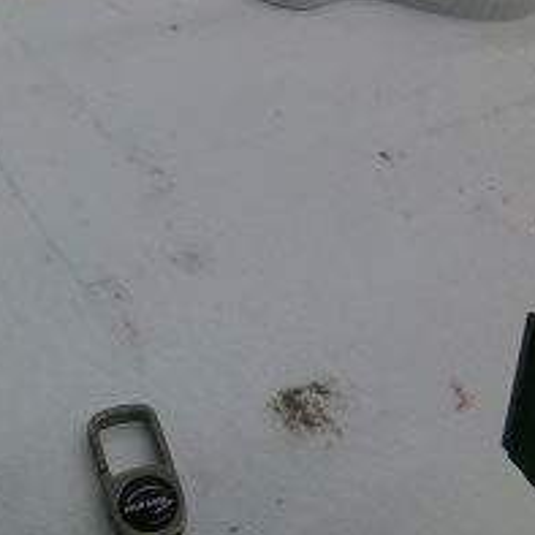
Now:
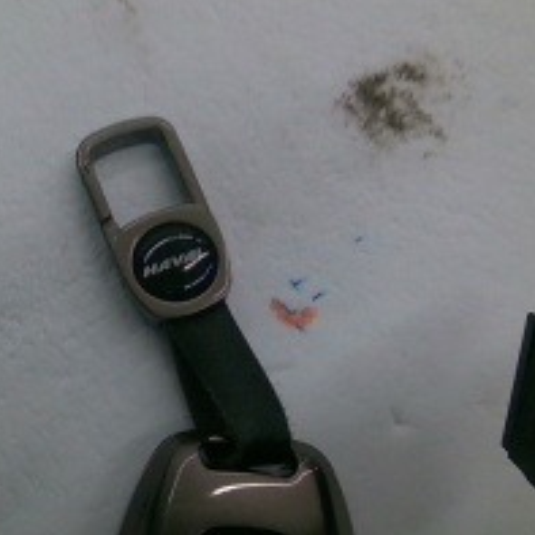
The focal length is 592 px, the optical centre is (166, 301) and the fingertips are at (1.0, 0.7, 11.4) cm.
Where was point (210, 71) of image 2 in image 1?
[183, 377]
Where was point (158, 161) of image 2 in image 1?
[143, 434]
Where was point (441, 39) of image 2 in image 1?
[339, 368]
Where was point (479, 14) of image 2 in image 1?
[364, 354]
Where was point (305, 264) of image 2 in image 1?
[241, 516]
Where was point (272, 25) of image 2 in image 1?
[227, 350]
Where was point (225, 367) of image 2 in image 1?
out of view
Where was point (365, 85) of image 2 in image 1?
[287, 395]
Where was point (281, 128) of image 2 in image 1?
[228, 419]
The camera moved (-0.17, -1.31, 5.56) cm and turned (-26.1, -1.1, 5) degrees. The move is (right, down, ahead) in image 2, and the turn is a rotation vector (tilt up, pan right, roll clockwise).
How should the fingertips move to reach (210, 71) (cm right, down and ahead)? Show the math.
Same point in image 1: (183, 377)
Lens distortion: small
With the camera's turn undone = (183, 377) rotated by (26.1, 1.1, -5) degrees = (190, 97)
Shift in y = 97 − 71 = 26 px
Pixels from centre = 97 − 301 = -204 px
Depth = (focal length × move down − pixels from centre × move ahead) ÷ shift = (592 × (-1.31) − (-204) × 5.56) ÷ 26 = (-775.52 − (-1134.24)) ÷ 26 = 358.72 ÷ 26 = 13.8 cm
Right of the camera = (x − centre x) × depth ÷ focal length = (210 − 166) × 13.8 ÷ 592 = 1.0 cm
Down from the camera = (y − centre y) × depth ÷ focal length = (71 − 301) × 13.8 ÷ 592 = -5.4 cm
Offset = (right, down, depth) − fingertips = (1.0, -5.4, 13.8) − (1.0, 0.7, 11.4) = (0.0, -6.1, 2.4) cm
Would closing now pinch that exact spot? no
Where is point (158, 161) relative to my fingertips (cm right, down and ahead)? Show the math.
Same point in image 1: (143, 434)
Lens distortion: small
With the camera's turn undone = (143, 434) rotated by (26.1, 1.1, -5) degrees = (154, 161)
Shift in x = 154 − 158 = -4 px, too small to triangulate
Depth ≈ 12.4 cm
Right of the camera = (x − centre x) × depth ÷ focal length = (158 − 166) × 12.4 ÷ 592 = -0.2 cm
Down from the camera = (y − centre y) × depth ÷ focal length = (161 − 301) × 12.4 ÷ 592 = -2.9 cm
Offset = (right, down, depth) − fingertips = (-0.2, -2.9, 12.4) − (1.0, 0.7, 11.4) = (-1.2, -3.6, 1.0) cm
Would closing now pinch that exact spot? no
